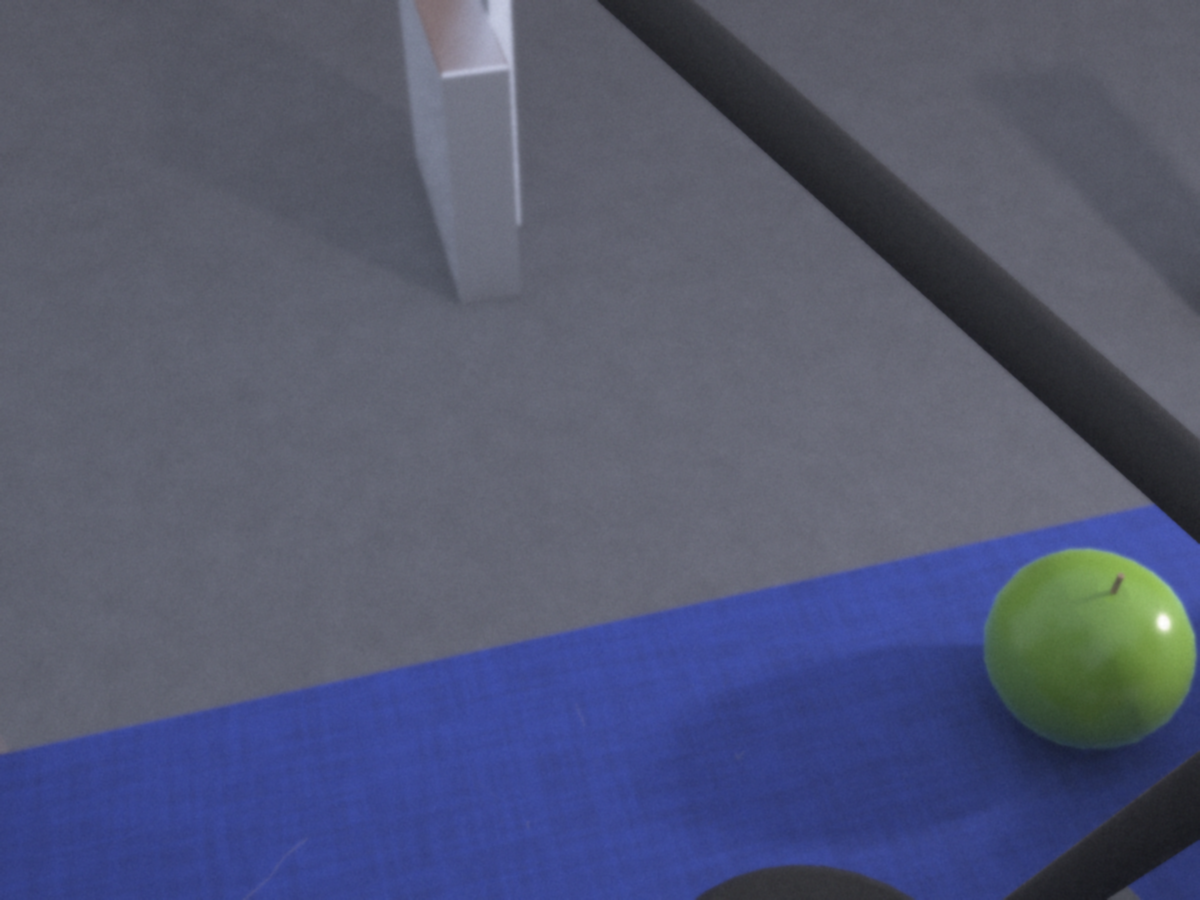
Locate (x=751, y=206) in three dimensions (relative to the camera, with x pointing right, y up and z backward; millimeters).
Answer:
(268, 431, -2324)

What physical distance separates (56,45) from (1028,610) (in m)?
2.69

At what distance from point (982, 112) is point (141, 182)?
1.58m

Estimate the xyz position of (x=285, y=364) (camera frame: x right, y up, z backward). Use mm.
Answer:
(-487, 132, -2033)

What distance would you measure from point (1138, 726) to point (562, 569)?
4.247ft

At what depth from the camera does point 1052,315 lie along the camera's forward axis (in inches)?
8.29

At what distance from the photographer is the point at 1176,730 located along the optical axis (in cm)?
53.5

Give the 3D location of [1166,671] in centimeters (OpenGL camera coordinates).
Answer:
(20.9, -8.2, -48.4)

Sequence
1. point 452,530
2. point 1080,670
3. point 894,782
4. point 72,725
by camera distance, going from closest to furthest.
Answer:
point 1080,670 → point 894,782 → point 72,725 → point 452,530

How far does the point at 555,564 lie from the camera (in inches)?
69.47

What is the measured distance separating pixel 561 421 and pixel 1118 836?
5.611 ft

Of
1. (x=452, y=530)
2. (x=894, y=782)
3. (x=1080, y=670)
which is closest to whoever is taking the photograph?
(x=1080, y=670)

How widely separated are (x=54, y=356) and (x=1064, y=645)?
1873mm

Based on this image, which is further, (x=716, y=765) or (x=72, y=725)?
(x=72, y=725)

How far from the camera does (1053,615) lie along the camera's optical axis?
493 mm

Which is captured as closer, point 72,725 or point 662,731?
point 662,731

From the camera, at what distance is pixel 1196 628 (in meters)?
0.57

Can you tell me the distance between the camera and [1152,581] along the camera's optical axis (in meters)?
0.50

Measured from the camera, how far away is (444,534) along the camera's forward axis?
1799 mm

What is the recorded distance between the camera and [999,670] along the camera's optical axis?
511mm

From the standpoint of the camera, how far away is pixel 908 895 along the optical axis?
1.548 feet

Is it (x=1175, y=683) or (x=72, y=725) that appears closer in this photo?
(x=1175, y=683)

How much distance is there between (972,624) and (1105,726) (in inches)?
3.56
